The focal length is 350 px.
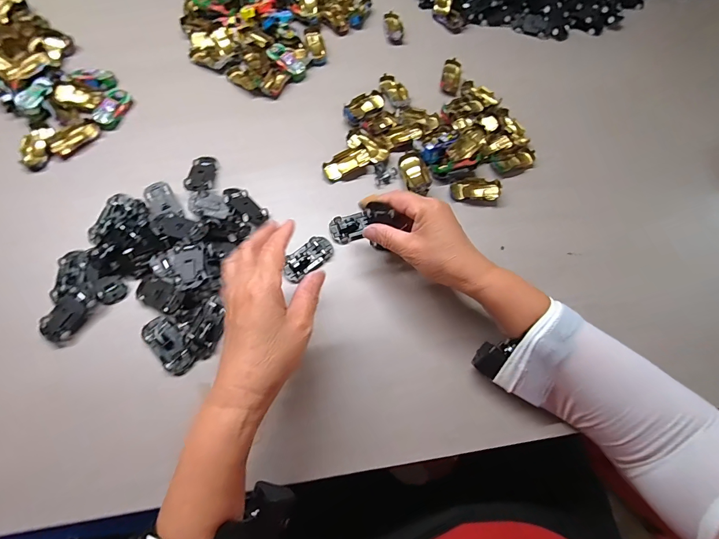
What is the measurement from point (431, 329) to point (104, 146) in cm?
49.0

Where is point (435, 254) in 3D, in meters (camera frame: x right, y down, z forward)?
(0.072, -0.014, 0.332)

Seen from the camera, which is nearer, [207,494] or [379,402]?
[207,494]

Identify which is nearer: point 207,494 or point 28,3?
point 207,494

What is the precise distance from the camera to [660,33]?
0.625 metres

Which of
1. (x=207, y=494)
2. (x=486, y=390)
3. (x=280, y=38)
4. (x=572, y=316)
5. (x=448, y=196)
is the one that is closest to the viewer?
(x=207, y=494)

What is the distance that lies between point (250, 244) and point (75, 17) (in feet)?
1.946

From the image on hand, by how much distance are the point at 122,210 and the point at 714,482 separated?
600mm

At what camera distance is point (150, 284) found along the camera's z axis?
1.282 ft

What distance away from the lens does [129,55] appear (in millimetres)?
539

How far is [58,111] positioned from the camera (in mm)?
474

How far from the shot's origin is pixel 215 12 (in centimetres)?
55.3

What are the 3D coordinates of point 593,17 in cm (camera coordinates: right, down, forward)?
(39.6, -42.6, 59.9)

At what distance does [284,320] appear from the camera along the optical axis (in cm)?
27.1

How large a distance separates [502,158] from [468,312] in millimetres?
239

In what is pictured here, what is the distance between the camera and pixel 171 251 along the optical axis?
0.392 meters

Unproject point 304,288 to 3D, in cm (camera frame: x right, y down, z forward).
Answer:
(-4.7, 1.6, 30.3)

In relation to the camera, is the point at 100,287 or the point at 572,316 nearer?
the point at 572,316

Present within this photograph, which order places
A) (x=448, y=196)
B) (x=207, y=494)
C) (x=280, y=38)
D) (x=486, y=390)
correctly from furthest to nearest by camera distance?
(x=280, y=38) > (x=448, y=196) > (x=486, y=390) > (x=207, y=494)

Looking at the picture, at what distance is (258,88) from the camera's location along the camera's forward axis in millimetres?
514

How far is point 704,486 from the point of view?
0.880 ft

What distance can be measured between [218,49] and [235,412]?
55.0 cm

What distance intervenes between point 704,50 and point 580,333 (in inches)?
25.65
